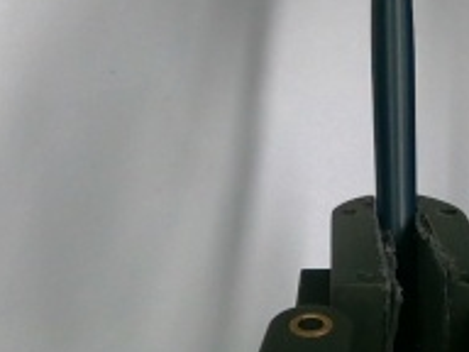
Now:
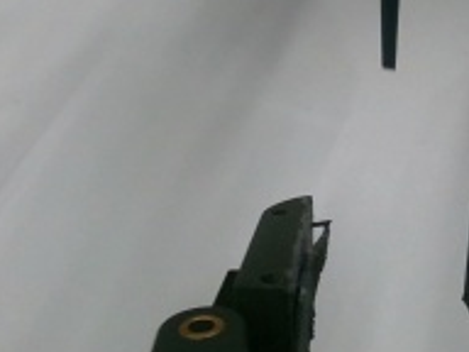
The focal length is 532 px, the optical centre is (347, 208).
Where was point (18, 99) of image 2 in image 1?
out of view
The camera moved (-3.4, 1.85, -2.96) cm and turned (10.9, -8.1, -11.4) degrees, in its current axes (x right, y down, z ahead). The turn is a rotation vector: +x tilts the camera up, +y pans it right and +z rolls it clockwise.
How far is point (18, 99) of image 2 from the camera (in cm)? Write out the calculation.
In image 1: out of view, so can't triangulate
Depth by eye ≈ 23.7 cm
